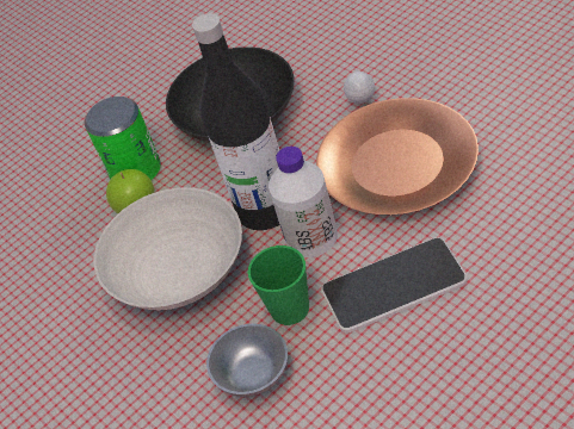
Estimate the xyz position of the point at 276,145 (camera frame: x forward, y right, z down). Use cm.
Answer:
(120.3, -1.3, -8.2)

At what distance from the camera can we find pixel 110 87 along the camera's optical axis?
4.986ft

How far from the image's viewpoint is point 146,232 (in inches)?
50.37

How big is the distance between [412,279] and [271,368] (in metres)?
0.19

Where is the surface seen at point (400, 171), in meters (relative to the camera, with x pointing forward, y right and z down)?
(1.285, 0.143, -0.055)

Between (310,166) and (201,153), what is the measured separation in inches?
10.57

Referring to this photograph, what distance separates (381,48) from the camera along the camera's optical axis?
1455mm

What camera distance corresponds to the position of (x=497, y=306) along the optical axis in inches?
44.38

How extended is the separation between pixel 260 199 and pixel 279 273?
0.11 metres

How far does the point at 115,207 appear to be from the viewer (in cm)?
130.0

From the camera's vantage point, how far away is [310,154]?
1.34 meters

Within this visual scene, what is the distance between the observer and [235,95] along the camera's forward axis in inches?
44.12

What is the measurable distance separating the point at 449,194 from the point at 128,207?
1.307 ft

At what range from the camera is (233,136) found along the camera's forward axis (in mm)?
1147

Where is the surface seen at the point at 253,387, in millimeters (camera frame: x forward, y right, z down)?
(1113, -37, 193)

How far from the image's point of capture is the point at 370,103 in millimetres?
1384
